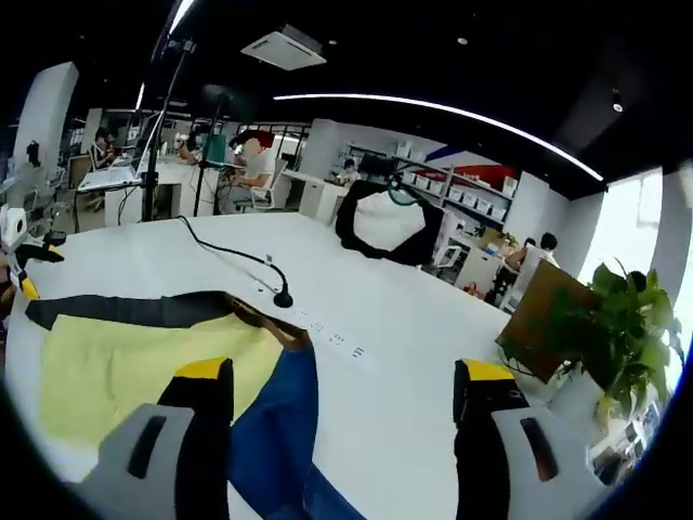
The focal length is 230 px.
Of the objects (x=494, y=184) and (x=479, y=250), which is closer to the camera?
(x=479, y=250)

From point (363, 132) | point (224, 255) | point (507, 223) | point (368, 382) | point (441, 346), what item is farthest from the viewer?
point (363, 132)

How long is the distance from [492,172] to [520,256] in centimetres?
284.5

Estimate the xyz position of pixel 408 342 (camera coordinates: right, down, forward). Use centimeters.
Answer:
(12.6, 16.3, 41.4)

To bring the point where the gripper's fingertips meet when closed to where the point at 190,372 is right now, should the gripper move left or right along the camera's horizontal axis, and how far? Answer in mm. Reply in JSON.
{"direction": "left", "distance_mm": 80}

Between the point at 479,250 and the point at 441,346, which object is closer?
the point at 441,346

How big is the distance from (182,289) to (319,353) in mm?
275

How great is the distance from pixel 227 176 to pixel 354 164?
9.493ft

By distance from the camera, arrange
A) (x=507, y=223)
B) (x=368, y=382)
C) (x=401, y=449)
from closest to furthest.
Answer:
(x=401, y=449), (x=368, y=382), (x=507, y=223)

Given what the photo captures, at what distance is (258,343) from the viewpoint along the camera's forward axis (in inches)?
11.27

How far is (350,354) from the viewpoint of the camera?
0.34 metres

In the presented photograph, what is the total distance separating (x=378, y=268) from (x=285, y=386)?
54.8cm

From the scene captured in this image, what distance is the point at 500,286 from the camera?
96.02 inches

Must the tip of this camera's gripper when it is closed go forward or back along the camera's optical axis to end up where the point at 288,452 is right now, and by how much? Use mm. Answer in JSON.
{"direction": "forward", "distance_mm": 35}

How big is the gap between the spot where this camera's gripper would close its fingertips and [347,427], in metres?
0.17

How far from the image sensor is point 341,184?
413.9cm

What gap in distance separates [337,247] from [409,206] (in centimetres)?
38.8

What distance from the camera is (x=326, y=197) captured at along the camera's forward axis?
3.40m

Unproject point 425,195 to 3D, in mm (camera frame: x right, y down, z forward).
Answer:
(1737, -1368, 4567)

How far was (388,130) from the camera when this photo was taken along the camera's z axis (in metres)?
4.99

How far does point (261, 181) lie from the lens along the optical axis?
207.6 cm

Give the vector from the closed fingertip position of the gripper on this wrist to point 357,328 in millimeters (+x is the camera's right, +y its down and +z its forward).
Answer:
(15, 75, 288)

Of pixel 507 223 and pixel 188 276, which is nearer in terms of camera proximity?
pixel 188 276

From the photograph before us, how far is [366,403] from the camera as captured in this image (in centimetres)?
26.0

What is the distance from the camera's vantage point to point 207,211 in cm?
198.4

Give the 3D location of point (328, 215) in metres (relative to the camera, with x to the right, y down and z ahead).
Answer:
(-0.248, -0.711, 3.630)

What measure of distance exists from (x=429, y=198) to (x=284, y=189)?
9.835ft
